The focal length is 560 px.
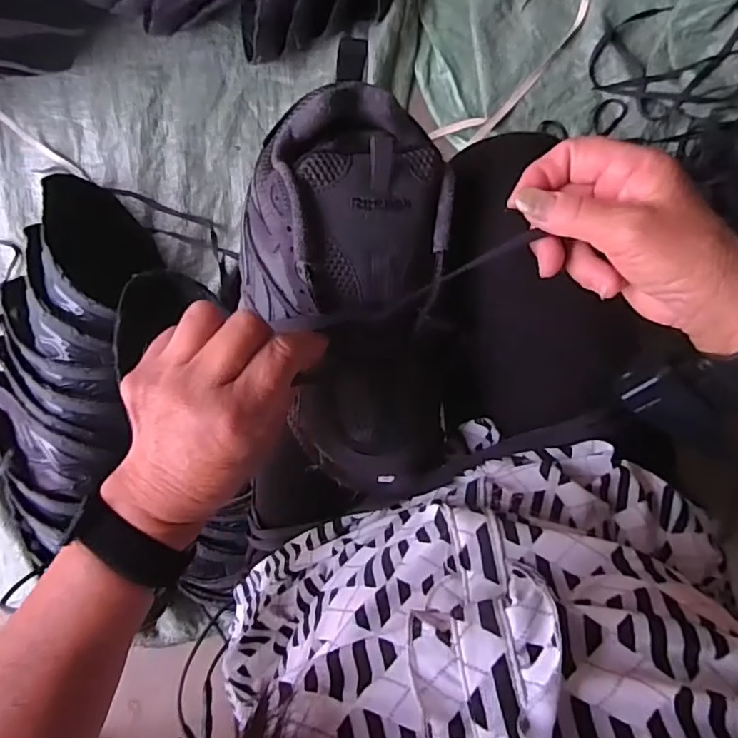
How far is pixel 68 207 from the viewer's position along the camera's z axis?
0.678 metres

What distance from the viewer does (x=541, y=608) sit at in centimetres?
22.4

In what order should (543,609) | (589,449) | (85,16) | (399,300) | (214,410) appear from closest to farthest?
(543,609) < (214,410) < (399,300) < (589,449) < (85,16)

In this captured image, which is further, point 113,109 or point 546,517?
point 113,109

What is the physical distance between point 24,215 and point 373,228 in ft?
2.227

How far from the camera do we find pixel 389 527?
347 mm

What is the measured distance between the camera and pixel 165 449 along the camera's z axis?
0.909 feet

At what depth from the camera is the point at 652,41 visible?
0.703 m

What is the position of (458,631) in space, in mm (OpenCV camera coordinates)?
(36, 107, 226)

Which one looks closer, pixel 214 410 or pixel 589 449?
pixel 214 410

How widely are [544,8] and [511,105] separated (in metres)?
0.128

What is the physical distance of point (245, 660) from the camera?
374 mm

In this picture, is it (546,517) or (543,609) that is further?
(546,517)

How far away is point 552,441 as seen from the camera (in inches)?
14.22

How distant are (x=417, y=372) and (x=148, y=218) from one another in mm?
566

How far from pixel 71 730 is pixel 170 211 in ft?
2.061

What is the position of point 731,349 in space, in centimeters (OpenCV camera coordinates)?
(17.9, -1.0, 27.5)

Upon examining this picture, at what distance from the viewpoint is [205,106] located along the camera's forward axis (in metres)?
0.736

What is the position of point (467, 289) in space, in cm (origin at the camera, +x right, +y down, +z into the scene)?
(6.2, -5.0, 34.8)

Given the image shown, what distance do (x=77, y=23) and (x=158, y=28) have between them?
14.0 cm

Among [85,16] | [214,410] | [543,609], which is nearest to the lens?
[543,609]

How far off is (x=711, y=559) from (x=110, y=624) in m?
0.343

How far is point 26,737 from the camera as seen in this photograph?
265 millimetres
